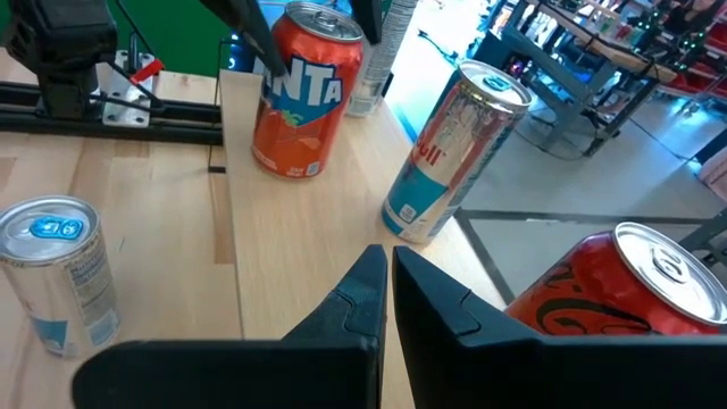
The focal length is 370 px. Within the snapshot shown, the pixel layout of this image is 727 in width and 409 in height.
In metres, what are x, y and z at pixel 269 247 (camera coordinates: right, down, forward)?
(-0.063, 0.031, 0.253)

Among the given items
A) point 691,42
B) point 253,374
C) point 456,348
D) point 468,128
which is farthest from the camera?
point 691,42

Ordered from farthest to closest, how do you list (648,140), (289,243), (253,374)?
(648,140)
(289,243)
(253,374)

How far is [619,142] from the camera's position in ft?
12.182

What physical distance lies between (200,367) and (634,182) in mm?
3894

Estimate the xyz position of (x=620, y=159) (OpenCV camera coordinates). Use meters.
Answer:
(2.394, -0.385, 3.398)

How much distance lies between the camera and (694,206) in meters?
3.179

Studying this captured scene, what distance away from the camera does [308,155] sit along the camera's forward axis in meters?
0.282

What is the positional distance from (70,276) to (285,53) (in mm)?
193

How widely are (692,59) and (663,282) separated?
11.750ft

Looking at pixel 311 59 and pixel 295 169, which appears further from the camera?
pixel 295 169

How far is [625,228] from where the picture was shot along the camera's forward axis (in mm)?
172

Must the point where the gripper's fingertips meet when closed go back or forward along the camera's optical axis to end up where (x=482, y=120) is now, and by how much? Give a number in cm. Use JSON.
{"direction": "forward", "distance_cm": 11.3}

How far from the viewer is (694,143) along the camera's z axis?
13.350ft

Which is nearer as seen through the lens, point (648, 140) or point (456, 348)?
point (456, 348)

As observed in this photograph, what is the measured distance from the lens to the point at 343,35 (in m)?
0.235

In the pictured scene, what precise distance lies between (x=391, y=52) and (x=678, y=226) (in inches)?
134.77

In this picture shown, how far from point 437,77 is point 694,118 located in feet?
13.086

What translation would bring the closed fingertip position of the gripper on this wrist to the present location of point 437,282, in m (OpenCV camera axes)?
(0.006, -0.001, -0.029)

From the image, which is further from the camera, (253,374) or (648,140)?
(648,140)

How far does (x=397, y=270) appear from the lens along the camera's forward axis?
0.094 meters

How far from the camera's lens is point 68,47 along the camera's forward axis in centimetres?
37.4

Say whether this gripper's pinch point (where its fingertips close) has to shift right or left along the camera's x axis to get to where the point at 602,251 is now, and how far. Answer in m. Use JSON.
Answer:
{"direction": "right", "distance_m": 0.098}

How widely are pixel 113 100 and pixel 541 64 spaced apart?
3.293 meters

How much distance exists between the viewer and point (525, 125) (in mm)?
3204

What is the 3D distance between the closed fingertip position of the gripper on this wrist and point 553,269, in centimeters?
12.2

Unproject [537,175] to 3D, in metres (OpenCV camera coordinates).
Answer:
(1.269, -0.186, 2.670)
